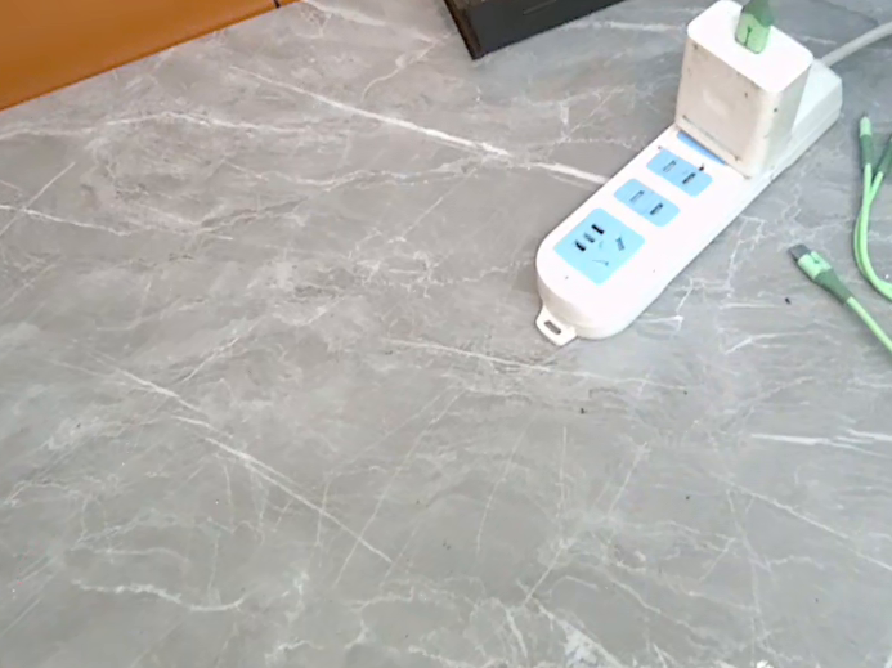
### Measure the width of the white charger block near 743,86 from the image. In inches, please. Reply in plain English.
Measured across, the white charger block near 743,86 comes to 2.3 in.

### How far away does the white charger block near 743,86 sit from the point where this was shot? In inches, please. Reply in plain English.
The depth of the white charger block near 743,86 is 15.2 in.

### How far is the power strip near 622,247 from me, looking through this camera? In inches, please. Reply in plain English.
In this image, the depth of the power strip near 622,247 is roughly 16.1 in.

